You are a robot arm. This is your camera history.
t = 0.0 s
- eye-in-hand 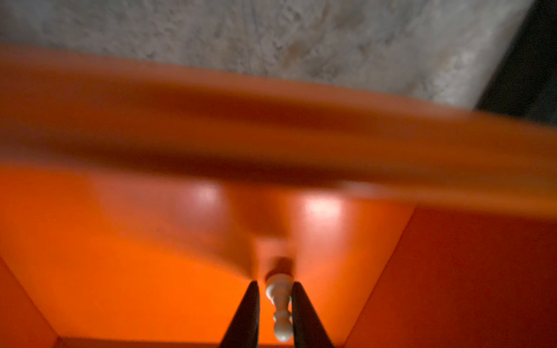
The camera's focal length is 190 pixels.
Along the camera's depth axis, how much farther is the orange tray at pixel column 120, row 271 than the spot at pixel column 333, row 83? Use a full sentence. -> The additional distance from the camera to the orange tray at pixel column 120, row 271, beyond the spot at pixel column 333, row 83, is 0.032 m.
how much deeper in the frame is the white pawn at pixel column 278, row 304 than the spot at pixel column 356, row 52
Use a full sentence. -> The additional distance from the camera to the white pawn at pixel column 278, row 304, beyond the spot at pixel column 356, row 52, is 0.025 m.
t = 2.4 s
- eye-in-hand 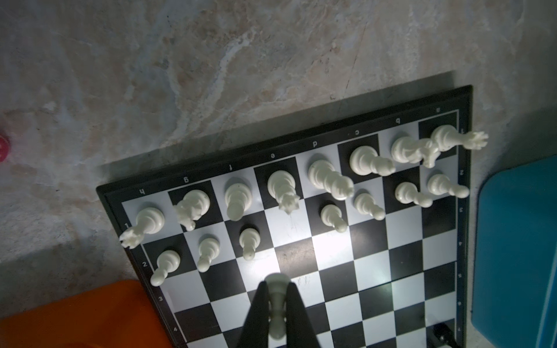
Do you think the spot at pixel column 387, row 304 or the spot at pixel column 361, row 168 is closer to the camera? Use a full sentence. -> Checking the spot at pixel column 387, row 304 against the spot at pixel column 361, row 168, the one with less depth is the spot at pixel column 361, row 168.
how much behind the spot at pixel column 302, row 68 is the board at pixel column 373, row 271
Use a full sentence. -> The distance from the camera to the board at pixel column 373, row 271 minus the distance to the spot at pixel column 302, row 68 comes out to 0.028 m.
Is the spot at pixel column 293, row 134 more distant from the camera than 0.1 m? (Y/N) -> Y
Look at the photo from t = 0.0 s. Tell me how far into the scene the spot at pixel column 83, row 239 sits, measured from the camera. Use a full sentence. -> In camera coordinates, the spot at pixel column 83, row 239 has a depth of 0.087 m.
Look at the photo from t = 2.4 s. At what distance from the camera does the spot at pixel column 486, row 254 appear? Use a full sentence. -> The spot at pixel column 486, row 254 has a depth from the camera of 0.189 m.
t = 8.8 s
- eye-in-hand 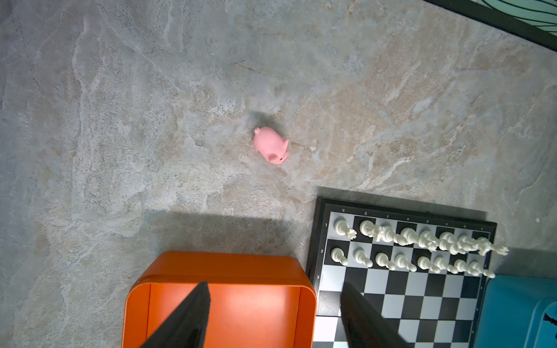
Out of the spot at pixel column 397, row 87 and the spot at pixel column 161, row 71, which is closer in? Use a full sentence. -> Comparing the spot at pixel column 397, row 87 and the spot at pixel column 161, row 71, the smaller distance from the camera belongs to the spot at pixel column 161, row 71.
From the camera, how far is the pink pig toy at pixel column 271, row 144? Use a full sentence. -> The z-distance from the camera to the pink pig toy at pixel column 271, row 144 is 0.220 m.
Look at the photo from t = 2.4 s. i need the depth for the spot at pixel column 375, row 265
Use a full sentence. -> The photo places the spot at pixel column 375, row 265 at a depth of 0.173 m.
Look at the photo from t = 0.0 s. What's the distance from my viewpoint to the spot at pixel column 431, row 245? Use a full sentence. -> The depth of the spot at pixel column 431, row 245 is 0.074 m.
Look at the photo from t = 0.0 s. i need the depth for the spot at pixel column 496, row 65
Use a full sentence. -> Measured from the camera, the spot at pixel column 496, row 65 is 0.063 m away.
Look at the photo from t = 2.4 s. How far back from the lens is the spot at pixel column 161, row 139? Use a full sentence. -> The estimated depth of the spot at pixel column 161, row 139 from the camera is 0.147 m.
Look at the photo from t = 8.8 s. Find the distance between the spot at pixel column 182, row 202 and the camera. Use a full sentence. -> Measured from the camera, the spot at pixel column 182, row 202 is 0.234 m away.
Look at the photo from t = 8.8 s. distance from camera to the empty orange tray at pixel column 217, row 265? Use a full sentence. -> The distance between the lens and the empty orange tray at pixel column 217, row 265 is 0.215 m.
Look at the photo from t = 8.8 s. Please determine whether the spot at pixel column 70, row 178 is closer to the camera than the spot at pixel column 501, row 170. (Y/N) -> Y
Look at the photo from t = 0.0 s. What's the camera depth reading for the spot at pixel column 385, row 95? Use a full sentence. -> From where the picture was taken, the spot at pixel column 385, row 95 is about 0.067 m away.
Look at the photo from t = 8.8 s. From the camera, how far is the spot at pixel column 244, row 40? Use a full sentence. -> By my estimate, the spot at pixel column 244, row 40 is 0.233 m from the camera.
